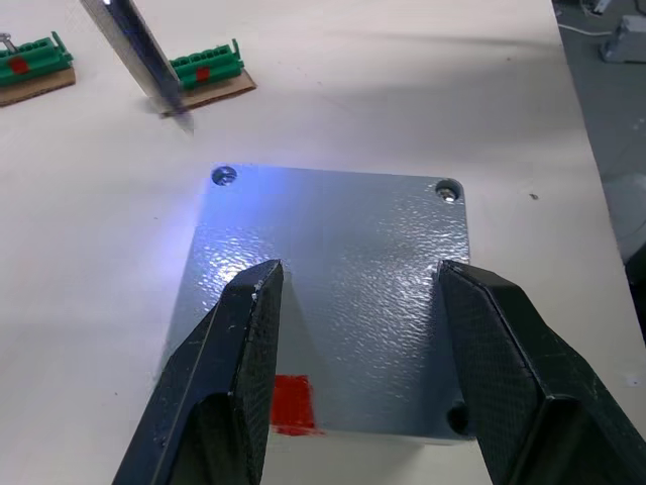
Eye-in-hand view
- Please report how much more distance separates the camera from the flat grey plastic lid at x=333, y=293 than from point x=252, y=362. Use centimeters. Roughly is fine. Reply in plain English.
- The extra depth of the flat grey plastic lid at x=333, y=293 over point x=252, y=362 is 4 centimeters.
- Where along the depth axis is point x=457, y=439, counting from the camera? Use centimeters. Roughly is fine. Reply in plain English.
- Judging by eye, point x=457, y=439 is 8 centimeters from the camera.
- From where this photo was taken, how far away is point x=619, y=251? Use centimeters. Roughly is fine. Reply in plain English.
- Seen from the camera, point x=619, y=251 lies at a depth of 17 centimeters.
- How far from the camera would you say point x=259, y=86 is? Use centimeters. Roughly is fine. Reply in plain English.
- Relative to the camera, point x=259, y=86 sits at a depth of 22 centimeters.
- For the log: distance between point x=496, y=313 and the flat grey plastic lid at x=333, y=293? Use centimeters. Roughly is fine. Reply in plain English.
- The direct distance between point x=496, y=313 and the flat grey plastic lid at x=333, y=293 works out to 4 centimeters.
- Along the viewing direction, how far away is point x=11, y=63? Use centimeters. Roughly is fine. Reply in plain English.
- The distance between the lens and point x=11, y=63 is 21 centimeters.
